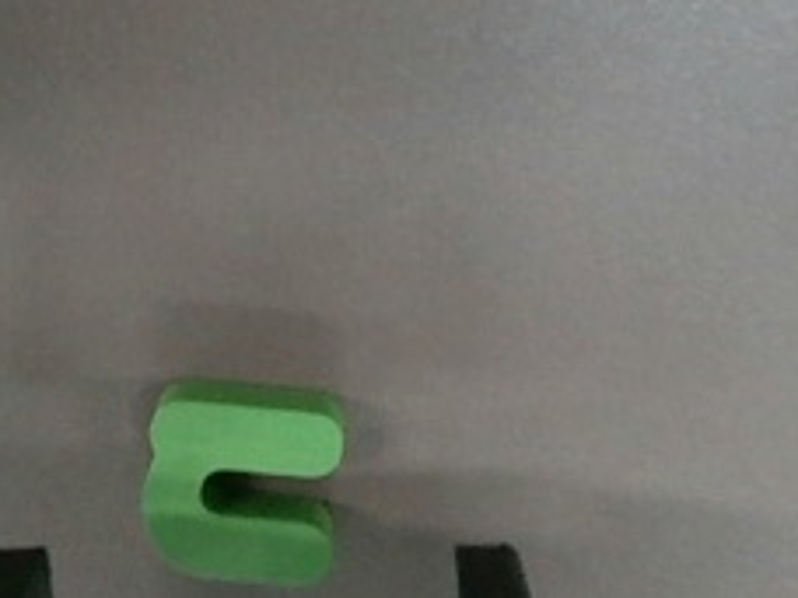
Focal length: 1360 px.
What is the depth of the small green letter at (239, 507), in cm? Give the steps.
Real size: about 2.4 cm
Endpoints: (232, 578), (251, 386)
Size in the image = sqrt((251 - 232)^2 + (578 - 386)^2) = 193 px
Distance = focal length * real size / size in the image = 1360 * 2.4 / 193 = 16.9 cm
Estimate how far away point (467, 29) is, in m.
0.166
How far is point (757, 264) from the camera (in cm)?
17.1
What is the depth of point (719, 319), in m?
0.172
